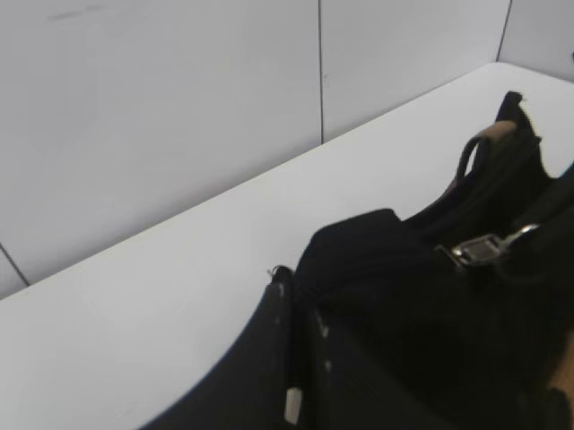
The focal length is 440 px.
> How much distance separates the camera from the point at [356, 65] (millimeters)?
580 mm
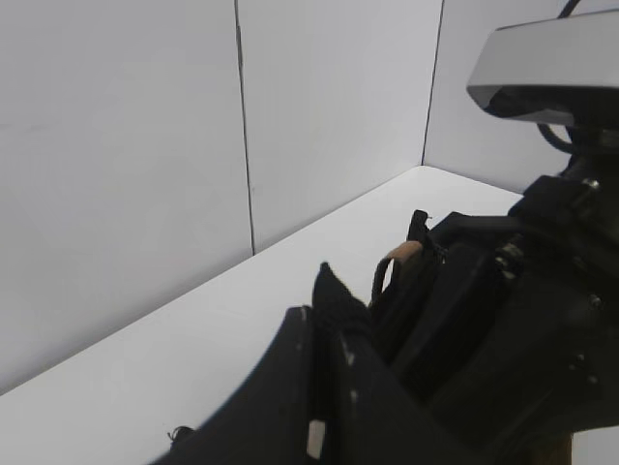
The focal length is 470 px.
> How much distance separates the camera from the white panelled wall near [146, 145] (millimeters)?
459 mm
